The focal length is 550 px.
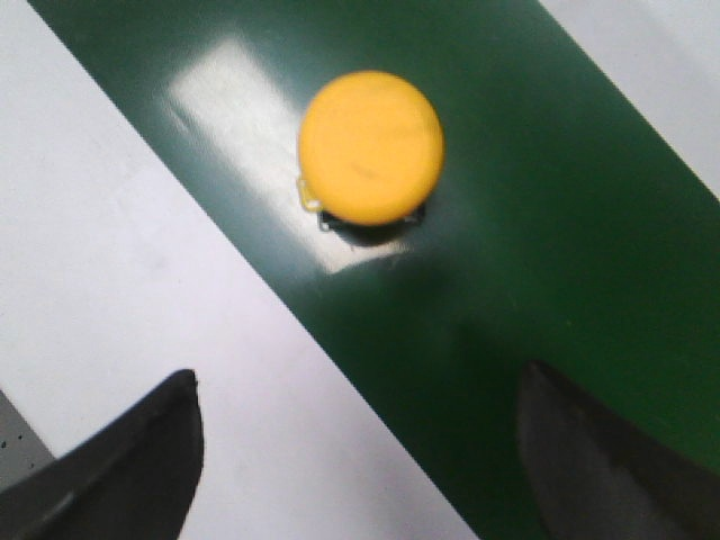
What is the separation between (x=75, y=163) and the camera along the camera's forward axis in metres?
0.290

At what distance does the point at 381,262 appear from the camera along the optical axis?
21.2 cm

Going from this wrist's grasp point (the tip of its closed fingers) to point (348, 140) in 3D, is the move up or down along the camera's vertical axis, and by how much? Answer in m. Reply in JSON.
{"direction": "up", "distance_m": 0.062}

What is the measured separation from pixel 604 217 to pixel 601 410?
0.133m

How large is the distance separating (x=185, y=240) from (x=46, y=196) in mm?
76

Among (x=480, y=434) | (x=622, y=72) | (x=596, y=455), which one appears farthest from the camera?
(x=622, y=72)

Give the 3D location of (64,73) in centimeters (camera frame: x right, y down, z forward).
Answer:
(-15.2, -9.6, 29.2)

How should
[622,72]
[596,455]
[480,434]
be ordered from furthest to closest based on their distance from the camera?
[622,72], [480,434], [596,455]

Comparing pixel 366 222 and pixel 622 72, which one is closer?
pixel 366 222

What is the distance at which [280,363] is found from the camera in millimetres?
283

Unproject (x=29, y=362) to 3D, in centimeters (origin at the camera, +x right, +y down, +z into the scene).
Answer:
(-16.8, 5.4, 28.7)

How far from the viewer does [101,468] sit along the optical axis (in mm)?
77

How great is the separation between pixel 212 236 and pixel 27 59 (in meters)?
0.136

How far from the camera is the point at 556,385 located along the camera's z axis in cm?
10.1

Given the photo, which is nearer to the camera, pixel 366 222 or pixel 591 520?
pixel 591 520

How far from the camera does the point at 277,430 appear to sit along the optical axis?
28.2 cm

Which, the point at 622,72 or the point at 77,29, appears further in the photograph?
the point at 622,72

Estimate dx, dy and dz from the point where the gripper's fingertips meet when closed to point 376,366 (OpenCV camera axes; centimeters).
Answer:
(0.5, 1.0, 9.5)

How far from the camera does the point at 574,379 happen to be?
0.208m

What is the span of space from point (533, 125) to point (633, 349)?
9.1 cm

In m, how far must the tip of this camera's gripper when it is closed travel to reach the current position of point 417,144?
0.067

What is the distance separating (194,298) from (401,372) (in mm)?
127

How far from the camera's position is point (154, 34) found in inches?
8.60

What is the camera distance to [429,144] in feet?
0.465

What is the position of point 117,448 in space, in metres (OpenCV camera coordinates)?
(-0.035, 0.028, 0.083)

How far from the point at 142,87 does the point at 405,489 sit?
0.221m

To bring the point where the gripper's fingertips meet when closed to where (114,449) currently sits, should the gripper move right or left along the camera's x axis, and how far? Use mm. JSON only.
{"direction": "left", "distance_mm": 39}
